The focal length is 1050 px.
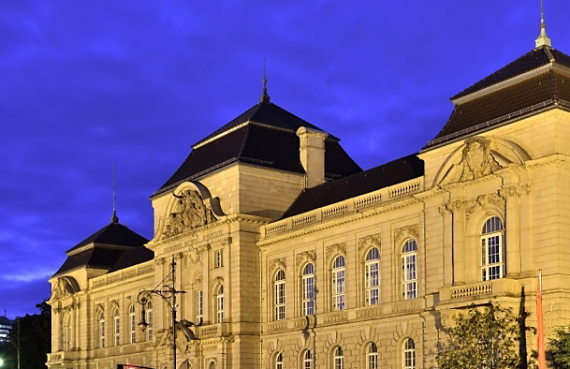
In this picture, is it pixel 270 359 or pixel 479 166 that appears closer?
pixel 479 166

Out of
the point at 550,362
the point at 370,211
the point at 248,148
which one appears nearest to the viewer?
the point at 550,362

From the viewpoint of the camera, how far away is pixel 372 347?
67113 millimetres

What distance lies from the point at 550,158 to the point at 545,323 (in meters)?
8.34

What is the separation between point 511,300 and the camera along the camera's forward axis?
53.0 metres

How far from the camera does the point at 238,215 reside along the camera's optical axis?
7701cm

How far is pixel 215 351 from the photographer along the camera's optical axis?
77934mm

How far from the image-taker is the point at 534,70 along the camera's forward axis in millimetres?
56142

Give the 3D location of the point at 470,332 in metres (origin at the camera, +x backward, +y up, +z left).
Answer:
(-51.99, -7.41, -9.25)

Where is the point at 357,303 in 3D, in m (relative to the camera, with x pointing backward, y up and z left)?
(-68.84, -7.83, -4.72)

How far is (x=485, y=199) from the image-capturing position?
5662 cm

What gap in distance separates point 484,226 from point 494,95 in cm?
740

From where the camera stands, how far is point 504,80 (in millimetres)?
58067

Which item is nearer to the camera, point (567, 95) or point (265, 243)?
point (567, 95)

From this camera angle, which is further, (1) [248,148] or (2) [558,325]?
(1) [248,148]

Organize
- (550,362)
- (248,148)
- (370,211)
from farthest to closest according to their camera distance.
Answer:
(248,148)
(370,211)
(550,362)

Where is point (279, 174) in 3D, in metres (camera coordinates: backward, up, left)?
(-79.87, 0.74, 0.41)

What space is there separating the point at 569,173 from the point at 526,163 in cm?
227

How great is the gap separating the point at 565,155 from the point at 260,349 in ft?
108

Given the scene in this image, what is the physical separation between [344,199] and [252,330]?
1318 centimetres

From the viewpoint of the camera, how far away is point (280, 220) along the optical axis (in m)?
76.8

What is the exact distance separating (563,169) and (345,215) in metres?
19.6

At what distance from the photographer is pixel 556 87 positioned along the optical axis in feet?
178
